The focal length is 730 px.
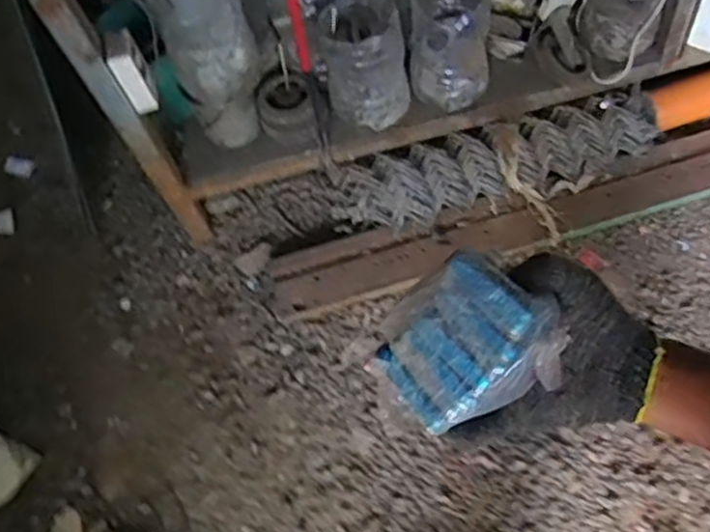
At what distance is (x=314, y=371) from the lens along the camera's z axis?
1576mm

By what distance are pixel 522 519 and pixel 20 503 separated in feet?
3.292

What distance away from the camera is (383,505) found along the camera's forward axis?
4.696ft

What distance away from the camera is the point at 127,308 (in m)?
1.716

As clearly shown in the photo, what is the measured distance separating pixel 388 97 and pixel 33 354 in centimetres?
96.0

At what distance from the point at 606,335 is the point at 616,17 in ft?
4.126

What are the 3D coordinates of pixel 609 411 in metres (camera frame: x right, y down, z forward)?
(0.174, 0.100, 0.482)

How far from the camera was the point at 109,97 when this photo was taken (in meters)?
1.313

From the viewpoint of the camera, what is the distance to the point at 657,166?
162.0 centimetres

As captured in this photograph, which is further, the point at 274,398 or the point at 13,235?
the point at 13,235

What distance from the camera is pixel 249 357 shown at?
1618 mm

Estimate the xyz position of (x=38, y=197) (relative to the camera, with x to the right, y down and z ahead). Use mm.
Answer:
(-767, -166, 1887)

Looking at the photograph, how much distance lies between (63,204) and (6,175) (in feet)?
0.614

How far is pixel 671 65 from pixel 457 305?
1.417 m

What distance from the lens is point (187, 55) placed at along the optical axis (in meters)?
1.388

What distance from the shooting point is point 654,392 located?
473 millimetres

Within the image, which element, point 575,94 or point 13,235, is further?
point 13,235

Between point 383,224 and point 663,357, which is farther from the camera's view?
point 383,224

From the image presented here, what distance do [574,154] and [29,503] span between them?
1.366 metres

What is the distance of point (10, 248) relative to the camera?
6.051 ft

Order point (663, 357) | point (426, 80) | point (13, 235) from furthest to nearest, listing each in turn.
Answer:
point (13, 235) → point (426, 80) → point (663, 357)

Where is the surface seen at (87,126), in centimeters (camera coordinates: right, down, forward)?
(-63.9, -33.5, 185.8)

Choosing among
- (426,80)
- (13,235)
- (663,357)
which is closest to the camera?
(663,357)
